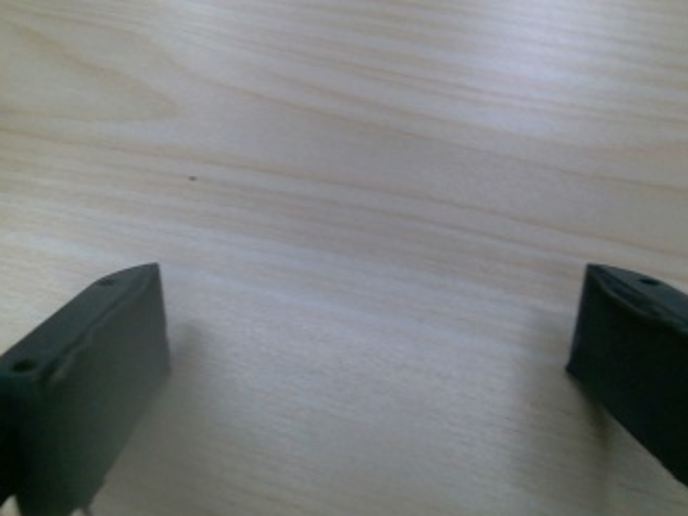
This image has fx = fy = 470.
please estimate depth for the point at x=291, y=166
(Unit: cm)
Its depth is about 12.8 cm.

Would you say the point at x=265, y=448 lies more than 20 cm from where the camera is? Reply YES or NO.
NO

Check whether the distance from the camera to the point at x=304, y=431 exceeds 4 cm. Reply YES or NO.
YES

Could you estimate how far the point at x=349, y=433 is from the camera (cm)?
It's roughly 9.6 cm from the lens.

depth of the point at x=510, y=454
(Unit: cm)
9.5 cm or so.

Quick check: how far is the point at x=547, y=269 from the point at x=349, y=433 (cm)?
roughly 6.1 cm

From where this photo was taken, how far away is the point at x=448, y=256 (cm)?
I'd say 11.5 cm.

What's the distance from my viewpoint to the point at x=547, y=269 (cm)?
Approximately 11.4 cm.

